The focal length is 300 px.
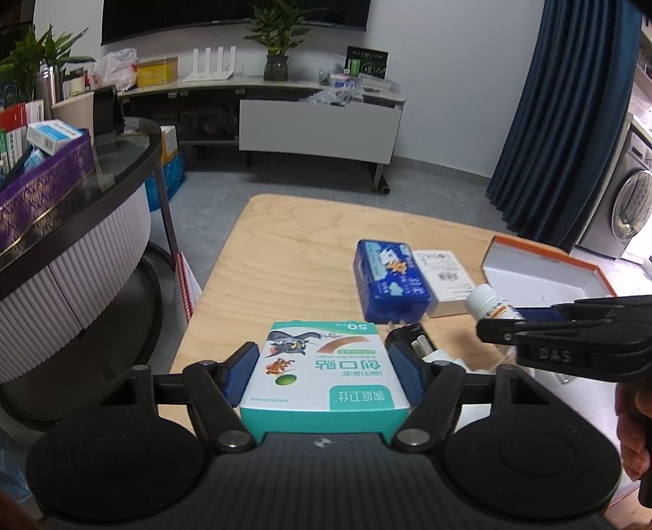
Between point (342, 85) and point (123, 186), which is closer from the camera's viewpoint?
point (123, 186)

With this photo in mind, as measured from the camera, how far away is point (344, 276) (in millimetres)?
322

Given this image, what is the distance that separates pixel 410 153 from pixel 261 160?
83.8 centimetres

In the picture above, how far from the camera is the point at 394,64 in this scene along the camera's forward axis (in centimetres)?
122.4

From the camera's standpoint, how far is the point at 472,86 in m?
1.25

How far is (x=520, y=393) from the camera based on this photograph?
77 millimetres

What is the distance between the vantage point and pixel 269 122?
3.358 ft

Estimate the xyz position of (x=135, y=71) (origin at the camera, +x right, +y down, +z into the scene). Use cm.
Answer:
(-90.0, -98.6, 97.0)

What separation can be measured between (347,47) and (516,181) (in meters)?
1.08

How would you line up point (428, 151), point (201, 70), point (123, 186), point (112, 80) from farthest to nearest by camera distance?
point (428, 151) → point (201, 70) → point (112, 80) → point (123, 186)

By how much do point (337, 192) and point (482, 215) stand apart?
760 millimetres

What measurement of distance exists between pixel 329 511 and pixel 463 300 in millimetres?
278

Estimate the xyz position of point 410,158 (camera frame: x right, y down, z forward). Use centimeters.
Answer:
(49.8, -69.7, 161.4)

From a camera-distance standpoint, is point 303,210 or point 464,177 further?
point 464,177

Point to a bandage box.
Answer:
[323, 369]

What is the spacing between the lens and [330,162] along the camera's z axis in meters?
1.54

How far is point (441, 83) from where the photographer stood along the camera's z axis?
4.165ft

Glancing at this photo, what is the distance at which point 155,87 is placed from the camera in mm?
1020
